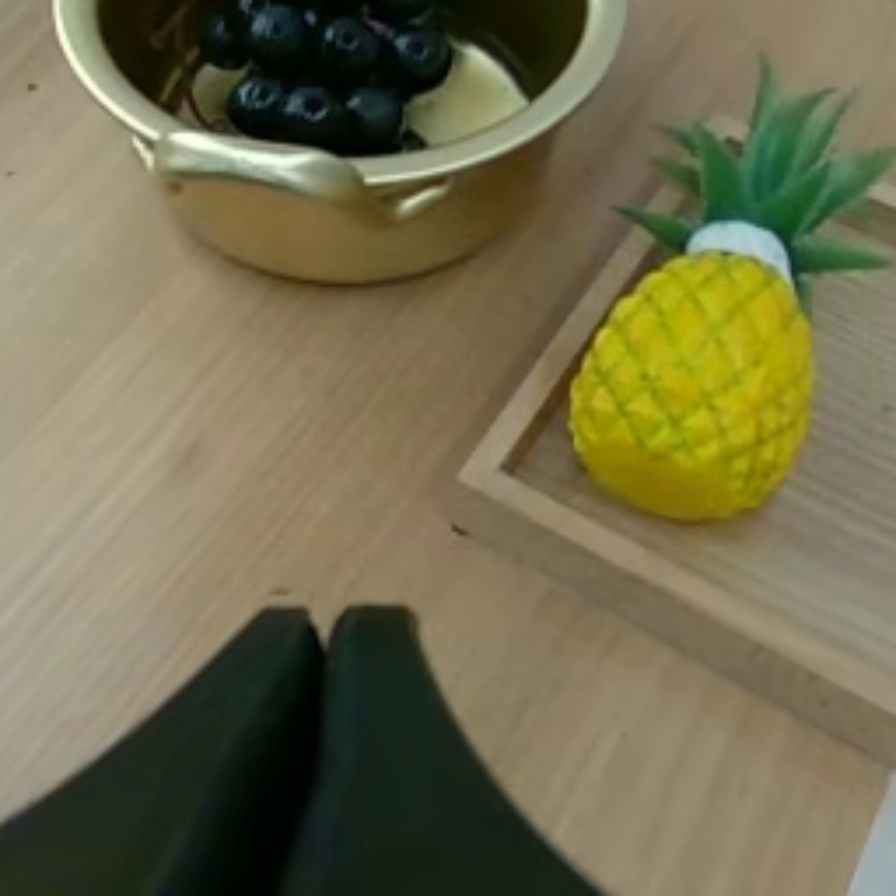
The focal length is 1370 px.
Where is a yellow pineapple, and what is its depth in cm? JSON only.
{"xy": [691, 397], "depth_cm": 31.9}
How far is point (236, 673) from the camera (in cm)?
10.1
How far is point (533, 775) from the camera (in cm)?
32.6
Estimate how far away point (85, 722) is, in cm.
33.0
